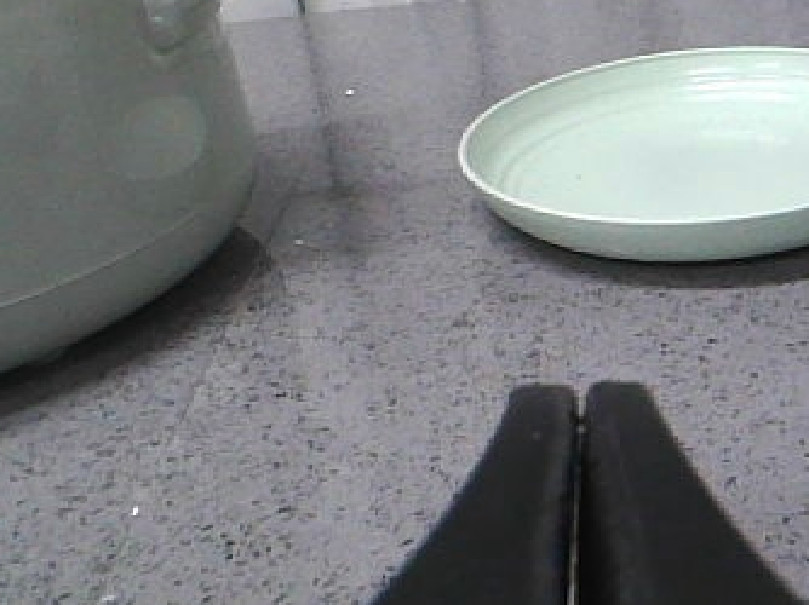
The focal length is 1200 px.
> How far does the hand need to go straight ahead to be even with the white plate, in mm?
380 mm
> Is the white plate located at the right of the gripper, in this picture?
Yes
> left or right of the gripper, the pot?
Left
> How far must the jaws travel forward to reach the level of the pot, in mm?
249 mm
